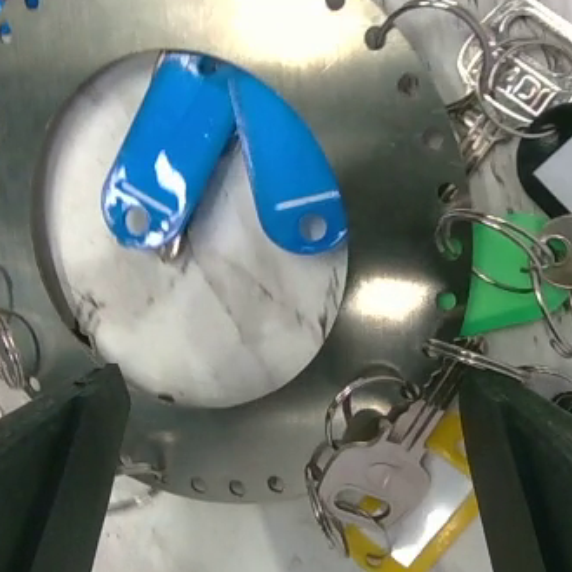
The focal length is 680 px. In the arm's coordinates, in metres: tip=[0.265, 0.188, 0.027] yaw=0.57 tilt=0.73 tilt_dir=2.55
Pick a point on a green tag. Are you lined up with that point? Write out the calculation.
Green tag: pixel (494, 310)
Going straight down, the gripper lands at: (311, 369)
Offset right in the image ≈ 0.042 m
Offset up in the image ≈ 0.017 m
Image right, in the arm's axes = (cos(yaw), sin(yaw)) = (cos(0.57), sin(0.57)) = (0.842, 0.540)
Image up, in the arm's axes = (-sin(yaw), cos(yaw)) = (-0.540, 0.842)
Move = offset right × image right + offset up × image up = 0.042 × (0.842, 0.540) + 0.017 × (-0.540, 0.842) = (0.026, 0.037) m
Goal = tip + move = (0.265, 0.188) + (0.026, 0.037) = (0.291, 0.225) m
Length of the move = √(0.026² + 0.037²) = 0.045 m
Lined up (within 0.02 m)? 0.045 ≥ 0.02, so no
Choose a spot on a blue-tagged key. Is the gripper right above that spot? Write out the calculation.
Blue-tagged key: pixel (181, 129)
Going straight down, the gripper lands at: (311, 369)
Offset right in the image ≈ -0.028 m
Offset up in the image ≈ 0.056 m
Image right, in the arm's axes = (cos(yaw), sin(yaw)) = (cos(0.57), sin(0.57)) = (0.842, 0.540)
Image up, in the arm's axes = (-sin(yaw), cos(yaw)) = (-0.540, 0.842)
Move = offset right × image right + offset up × image up = -0.028 × (0.842, 0.540) + 0.056 × (-0.540, 0.842) = (-0.054, 0.032) m
Goal = tip + move = (0.265, 0.188) + (-0.054, 0.032) = (0.211, 0.220) m
Length of the move = √((-0.054)² + 0.032²) = 0.063 m
Lined up (within 0.02 m)? 0.063 ≥ 0.02, so no
